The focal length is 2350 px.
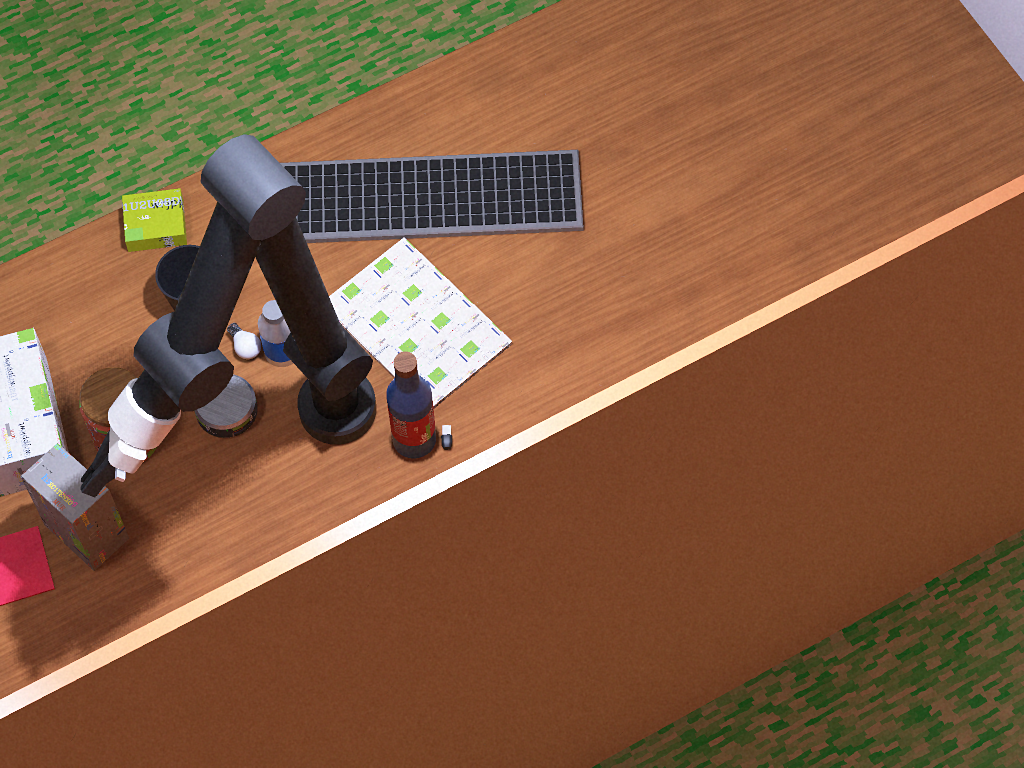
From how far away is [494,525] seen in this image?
2815mm

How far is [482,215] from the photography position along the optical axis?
131.55 inches

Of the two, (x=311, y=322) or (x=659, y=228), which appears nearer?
(x=311, y=322)

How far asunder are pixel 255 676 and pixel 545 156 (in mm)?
951

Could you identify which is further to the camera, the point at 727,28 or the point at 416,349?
the point at 727,28

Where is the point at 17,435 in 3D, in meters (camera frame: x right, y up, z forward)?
(-0.656, -0.068, 3.111)

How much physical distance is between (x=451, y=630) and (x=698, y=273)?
2.116 feet

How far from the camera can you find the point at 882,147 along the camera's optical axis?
3399mm

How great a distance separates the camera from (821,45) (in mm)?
3479

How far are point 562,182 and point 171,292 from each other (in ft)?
1.896

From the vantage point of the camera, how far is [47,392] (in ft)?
10.297

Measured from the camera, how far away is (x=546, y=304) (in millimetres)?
3292

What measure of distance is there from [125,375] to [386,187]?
1.648ft

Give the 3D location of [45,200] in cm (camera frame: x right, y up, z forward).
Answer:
(-88.6, 34.9, 445.7)

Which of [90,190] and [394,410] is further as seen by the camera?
[90,190]

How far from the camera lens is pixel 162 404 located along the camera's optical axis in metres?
2.751

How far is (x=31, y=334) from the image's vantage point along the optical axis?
3178mm
